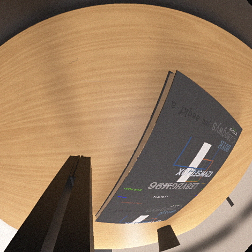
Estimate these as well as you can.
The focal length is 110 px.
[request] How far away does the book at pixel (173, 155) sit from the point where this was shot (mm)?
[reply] 104 mm.
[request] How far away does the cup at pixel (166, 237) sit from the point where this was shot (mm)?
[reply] 217 mm.
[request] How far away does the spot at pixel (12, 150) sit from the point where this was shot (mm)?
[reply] 89 mm.
